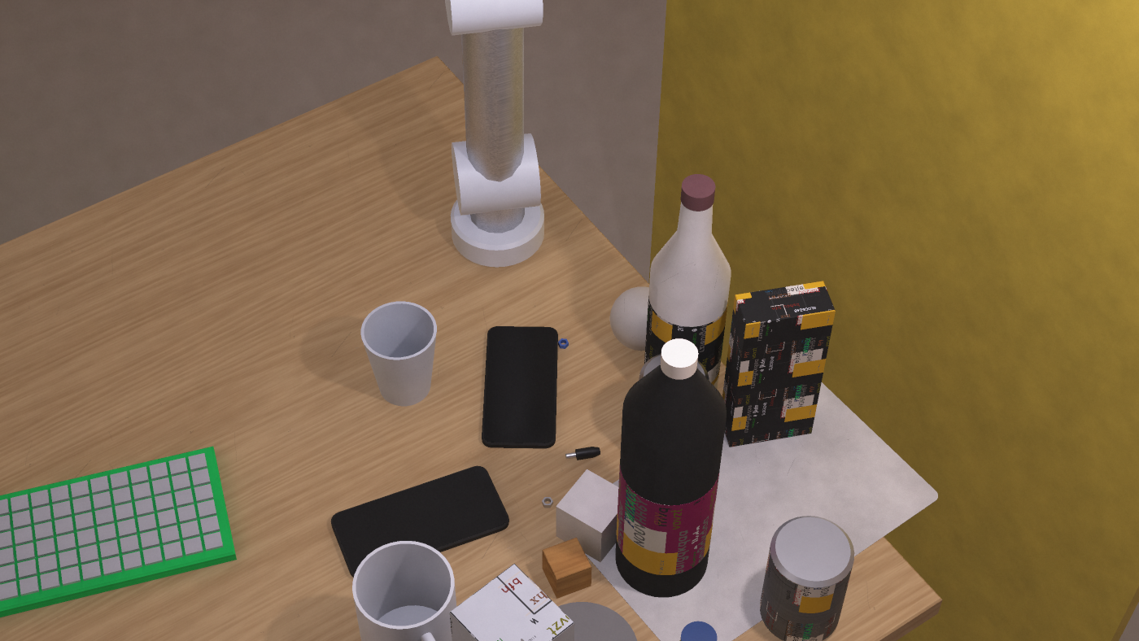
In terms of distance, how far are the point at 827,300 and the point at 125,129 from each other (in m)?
2.00

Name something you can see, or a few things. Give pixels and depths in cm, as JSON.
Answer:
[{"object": "phone", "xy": [520, 387], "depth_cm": 173.8}, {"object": "box", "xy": [776, 362], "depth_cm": 160.6}]

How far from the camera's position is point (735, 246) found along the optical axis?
7.921ft

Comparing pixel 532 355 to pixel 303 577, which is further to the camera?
pixel 532 355

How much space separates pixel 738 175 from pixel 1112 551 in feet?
2.32

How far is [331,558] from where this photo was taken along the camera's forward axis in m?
1.62

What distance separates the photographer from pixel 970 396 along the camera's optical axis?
2070 mm

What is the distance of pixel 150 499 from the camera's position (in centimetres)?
163.7

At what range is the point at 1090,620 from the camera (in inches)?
81.12

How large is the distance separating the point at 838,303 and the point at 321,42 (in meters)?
1.52

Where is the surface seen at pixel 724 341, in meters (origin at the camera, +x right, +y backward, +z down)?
(0.235, -2.578, 0.031)

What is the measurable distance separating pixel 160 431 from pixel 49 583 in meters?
0.20

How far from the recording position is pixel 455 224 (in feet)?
6.06

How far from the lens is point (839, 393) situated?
234.5 cm

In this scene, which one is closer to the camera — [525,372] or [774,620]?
[774,620]

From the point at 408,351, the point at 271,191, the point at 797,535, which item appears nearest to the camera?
the point at 797,535

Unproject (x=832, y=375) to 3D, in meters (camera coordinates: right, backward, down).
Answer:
(0.362, -2.339, 0.075)

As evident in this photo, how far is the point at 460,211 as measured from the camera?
1815 mm
